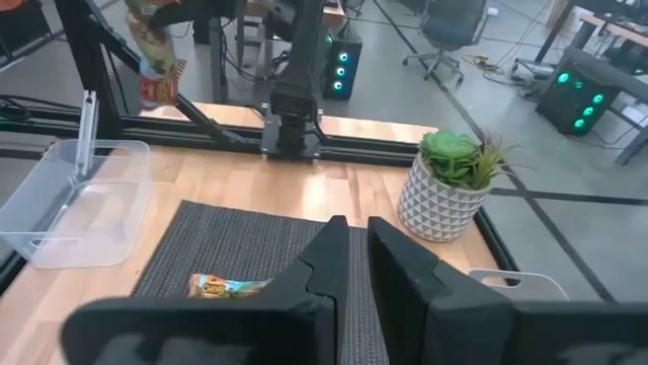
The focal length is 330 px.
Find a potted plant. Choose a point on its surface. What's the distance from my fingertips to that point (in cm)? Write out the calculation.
Where the fingertips would meet: pixel (353, 237), depth ≈ 10.9 cm
Potted plant: pixel (453, 171), depth ≈ 51.1 cm
Ahead = object depth - fingertip depth = 51.1 - 10.9 = 40.2 cm
Right of the fingertips ≈ 19.4 cm
Down from the fingertips ≈ -3.3 cm
Straight-line distance = sqrt(ahead^2 + right^2 + down^2) = sqrt(40.2^2 + 19.4^2 + (-3.3)^2) = 44.8 cm
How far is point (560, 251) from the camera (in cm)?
186.1
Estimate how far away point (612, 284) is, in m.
1.73
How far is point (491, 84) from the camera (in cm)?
374.3
